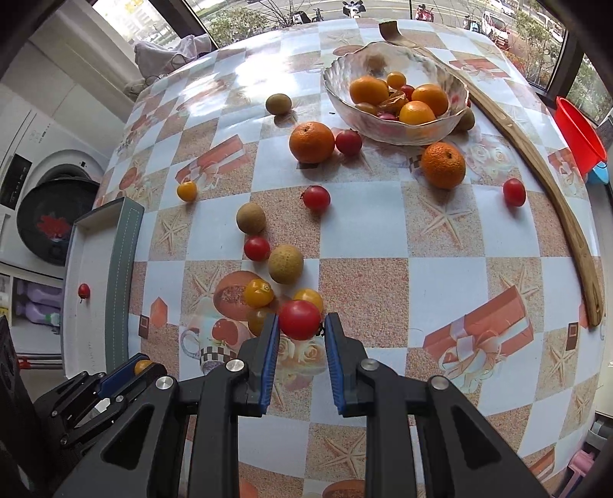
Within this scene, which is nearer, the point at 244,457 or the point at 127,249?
the point at 244,457

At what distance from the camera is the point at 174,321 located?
0.202 meters

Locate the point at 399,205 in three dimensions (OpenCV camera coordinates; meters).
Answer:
(0.077, -0.044, 0.167)

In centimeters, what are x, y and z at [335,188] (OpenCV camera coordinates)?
(2.8, -6.0, 18.5)

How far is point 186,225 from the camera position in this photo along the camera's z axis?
0.223 meters

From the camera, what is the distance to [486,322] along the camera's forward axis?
0.129m

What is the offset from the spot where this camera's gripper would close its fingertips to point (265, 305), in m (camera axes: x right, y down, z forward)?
(-0.027, -0.005, 0.038)

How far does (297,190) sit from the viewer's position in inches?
7.65

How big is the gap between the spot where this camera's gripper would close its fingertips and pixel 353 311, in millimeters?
48

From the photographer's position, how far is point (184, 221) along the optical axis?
8.85 inches

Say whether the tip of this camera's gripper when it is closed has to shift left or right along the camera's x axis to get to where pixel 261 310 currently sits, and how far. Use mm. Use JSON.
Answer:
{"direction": "left", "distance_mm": 29}

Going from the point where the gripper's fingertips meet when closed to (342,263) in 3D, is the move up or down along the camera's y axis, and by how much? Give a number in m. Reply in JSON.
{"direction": "up", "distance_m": 0.035}

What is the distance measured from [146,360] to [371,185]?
0.236 metres

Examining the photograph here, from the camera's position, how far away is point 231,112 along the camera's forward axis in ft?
0.811

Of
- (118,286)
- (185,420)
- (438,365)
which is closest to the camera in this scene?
(185,420)

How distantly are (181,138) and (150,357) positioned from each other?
28.3cm

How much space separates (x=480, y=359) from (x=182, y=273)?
26.8 cm

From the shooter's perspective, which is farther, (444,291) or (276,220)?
(276,220)

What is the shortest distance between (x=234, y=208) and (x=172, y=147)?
17.4cm

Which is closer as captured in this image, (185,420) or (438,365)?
(185,420)

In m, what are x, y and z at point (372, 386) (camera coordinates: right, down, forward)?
(0.024, 0.041, 0.068)

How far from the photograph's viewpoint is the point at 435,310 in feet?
0.472

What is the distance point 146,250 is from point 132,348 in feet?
0.395

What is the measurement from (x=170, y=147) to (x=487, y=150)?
385mm

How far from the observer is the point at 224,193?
21.6cm

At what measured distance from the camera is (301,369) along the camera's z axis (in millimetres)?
161

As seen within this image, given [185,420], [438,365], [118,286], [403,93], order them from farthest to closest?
[118,286] > [403,93] > [438,365] > [185,420]
